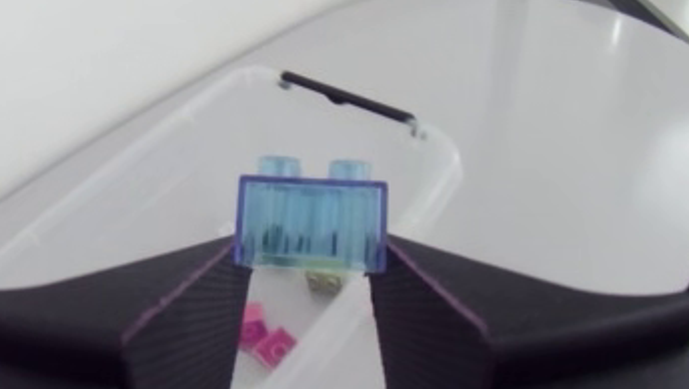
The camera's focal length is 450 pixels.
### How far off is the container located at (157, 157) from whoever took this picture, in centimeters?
around 29.7 centimeters

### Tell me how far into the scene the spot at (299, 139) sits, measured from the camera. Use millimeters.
around 353 millimeters

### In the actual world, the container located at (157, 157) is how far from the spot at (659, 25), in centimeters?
around 105.1 centimeters

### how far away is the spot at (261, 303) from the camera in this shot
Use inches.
around 15.6 inches

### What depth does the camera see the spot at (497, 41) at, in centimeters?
around 67.7 centimeters

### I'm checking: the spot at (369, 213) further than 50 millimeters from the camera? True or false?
true

